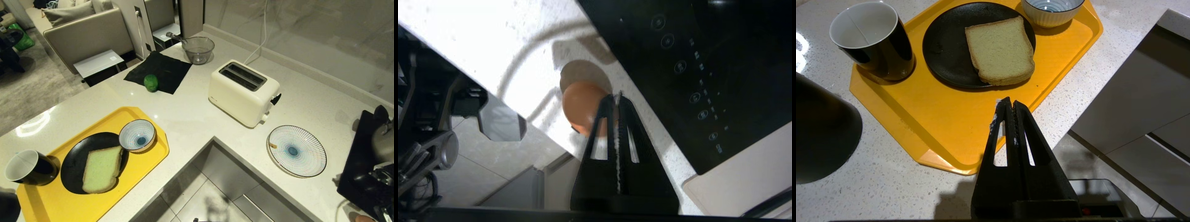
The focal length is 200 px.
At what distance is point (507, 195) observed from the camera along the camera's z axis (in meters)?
1.300

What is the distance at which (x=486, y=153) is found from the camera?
1207mm

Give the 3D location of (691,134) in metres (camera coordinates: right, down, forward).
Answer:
(0.115, 0.028, 0.243)

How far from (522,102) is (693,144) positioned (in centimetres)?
21.2

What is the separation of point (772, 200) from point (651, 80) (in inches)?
17.83

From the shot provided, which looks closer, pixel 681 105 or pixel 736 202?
pixel 681 105

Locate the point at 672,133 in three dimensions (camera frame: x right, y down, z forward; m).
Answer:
(0.089, 0.026, 0.235)

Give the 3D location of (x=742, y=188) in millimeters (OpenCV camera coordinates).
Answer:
(267, 140, 363)

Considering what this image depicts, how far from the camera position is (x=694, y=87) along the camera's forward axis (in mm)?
203

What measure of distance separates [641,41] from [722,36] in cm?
7.8

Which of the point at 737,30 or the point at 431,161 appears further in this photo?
the point at 431,161

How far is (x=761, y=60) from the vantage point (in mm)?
204

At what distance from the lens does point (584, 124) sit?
138 mm

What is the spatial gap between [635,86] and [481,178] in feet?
4.651

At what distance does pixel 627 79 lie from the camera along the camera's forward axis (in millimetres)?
190

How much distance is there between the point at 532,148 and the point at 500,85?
1165 mm

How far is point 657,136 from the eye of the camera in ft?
0.800

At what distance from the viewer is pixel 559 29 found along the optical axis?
0.153 m

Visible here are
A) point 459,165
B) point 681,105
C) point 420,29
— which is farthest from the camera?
point 459,165

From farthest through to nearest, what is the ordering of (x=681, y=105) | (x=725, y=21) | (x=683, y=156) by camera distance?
(x=683, y=156) → (x=681, y=105) → (x=725, y=21)

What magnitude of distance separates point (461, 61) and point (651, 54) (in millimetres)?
154

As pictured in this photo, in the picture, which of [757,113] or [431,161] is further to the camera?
[431,161]

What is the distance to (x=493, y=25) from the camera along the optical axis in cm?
14.3
